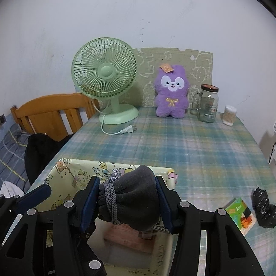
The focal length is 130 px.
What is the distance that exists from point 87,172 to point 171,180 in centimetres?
13.8

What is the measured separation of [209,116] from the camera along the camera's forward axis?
456 millimetres

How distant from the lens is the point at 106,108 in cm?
58.8

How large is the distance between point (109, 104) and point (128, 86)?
202mm

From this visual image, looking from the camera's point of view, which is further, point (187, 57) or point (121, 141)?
point (187, 57)

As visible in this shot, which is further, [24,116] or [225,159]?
[24,116]

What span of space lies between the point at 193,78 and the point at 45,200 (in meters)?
0.64

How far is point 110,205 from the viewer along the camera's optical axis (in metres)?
0.09

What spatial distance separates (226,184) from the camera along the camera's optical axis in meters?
0.24

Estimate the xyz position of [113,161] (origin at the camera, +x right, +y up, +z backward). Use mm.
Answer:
(-66, -61, -337)

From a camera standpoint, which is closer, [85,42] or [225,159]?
[225,159]

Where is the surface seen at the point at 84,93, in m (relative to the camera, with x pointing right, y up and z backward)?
(-0.176, 0.152, -0.398)

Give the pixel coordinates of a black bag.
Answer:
[266,208]

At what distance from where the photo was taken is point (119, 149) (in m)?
0.38

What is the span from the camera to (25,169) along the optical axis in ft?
1.91

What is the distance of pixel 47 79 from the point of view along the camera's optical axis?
59.9 cm

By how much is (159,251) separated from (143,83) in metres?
0.59

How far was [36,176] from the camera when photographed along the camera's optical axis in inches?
22.30
